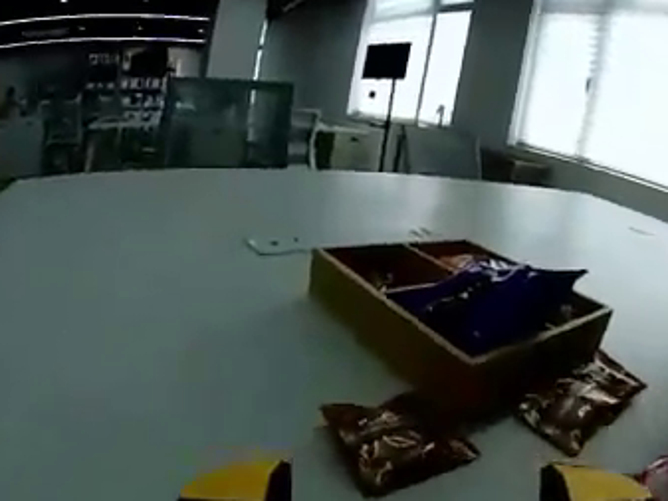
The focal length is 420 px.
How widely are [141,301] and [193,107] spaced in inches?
42.15

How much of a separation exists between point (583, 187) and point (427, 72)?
6.141 ft

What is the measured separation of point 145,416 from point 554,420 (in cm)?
25.3

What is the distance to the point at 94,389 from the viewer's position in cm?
22.4

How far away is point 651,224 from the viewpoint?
1265 millimetres

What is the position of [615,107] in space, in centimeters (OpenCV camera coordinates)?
(169.3, -93.1, 204.1)

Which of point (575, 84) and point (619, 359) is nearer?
point (619, 359)

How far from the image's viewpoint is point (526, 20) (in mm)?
2488

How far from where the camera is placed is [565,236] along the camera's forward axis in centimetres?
77.3

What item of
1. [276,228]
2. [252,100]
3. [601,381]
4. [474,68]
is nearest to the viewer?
[601,381]

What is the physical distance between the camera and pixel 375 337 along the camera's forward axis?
0.30 m

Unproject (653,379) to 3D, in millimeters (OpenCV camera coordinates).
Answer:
(282, 115, 279)

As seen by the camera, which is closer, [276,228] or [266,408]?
[266,408]

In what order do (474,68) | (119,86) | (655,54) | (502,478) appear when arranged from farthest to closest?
(119,86) > (474,68) > (655,54) > (502,478)

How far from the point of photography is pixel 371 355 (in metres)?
0.30

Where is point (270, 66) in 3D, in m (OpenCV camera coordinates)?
(-1.041, -2.760, 5.823)

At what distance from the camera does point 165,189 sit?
75.3 cm

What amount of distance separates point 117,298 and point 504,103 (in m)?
3.02

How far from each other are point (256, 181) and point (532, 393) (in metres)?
0.76

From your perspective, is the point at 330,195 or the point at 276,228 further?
the point at 330,195

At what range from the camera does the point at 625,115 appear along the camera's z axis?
198.9 cm

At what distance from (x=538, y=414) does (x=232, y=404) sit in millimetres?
194

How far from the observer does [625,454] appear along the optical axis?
0.644 feet
